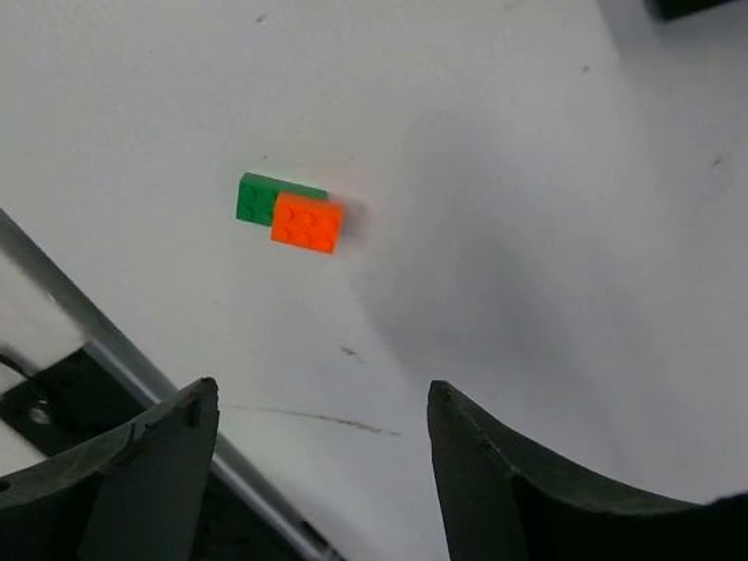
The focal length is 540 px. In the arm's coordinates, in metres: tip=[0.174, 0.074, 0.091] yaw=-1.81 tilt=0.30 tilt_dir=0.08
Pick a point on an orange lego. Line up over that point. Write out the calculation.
Orange lego: at (306, 223)
Where the gripper would land: (347, 256)
Gap right in the image ≈ -0.012 m
Gap up in the image ≈ 0.022 m
Image right, in the arm's axes = (cos(yaw), sin(yaw)) = (cos(-1.81), sin(-1.81)) = (-0.237, -0.972)
Image up, in the arm's axes = (-sin(yaw), cos(yaw)) = (0.972, -0.237)
Move = gap right × image right + gap up × image up = -0.012 × (-0.237, -0.972) + 0.022 × (0.972, -0.237) = (0.024, 0.006) m
Goal = tip + move = (0.174, 0.074) + (0.024, 0.006) = (0.198, 0.080) m
Length of the move = √(0.024² + 0.006²) = 0.025 m
Lined up to begin with (within 0.02 m)? 0.025 ≥ 0.02, so no
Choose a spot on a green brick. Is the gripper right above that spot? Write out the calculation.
Green brick: at (257, 190)
Where the gripper would land: (347, 256)
Gap right in the image ≈ -0.032 m
Gap up in the image ≈ 0.029 m
Image right, in the arm's axes = (cos(yaw), sin(yaw)) = (cos(-1.81), sin(-1.81)) = (-0.237, -0.972)
Image up, in the arm's axes = (-sin(yaw), cos(yaw)) = (0.972, -0.237)
Move = gap right × image right + gap up × image up = -0.032 × (-0.237, -0.972) + 0.029 × (0.972, -0.237) = (0.036, 0.024) m
Goal = tip + move = (0.174, 0.074) + (0.036, 0.024) = (0.210, 0.098) m
Length of the move = √(0.036² + 0.024²) = 0.043 m
Lined up (within 0.02 m)? 0.043 ≥ 0.02, so no
